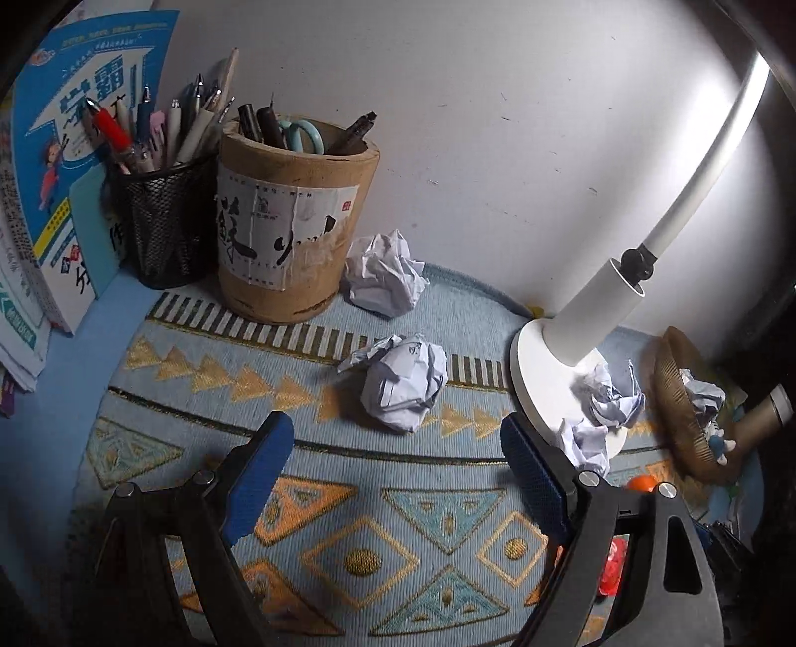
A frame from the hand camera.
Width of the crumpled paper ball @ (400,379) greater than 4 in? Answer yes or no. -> No
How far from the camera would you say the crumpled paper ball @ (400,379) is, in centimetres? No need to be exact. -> Roughly 16 cm
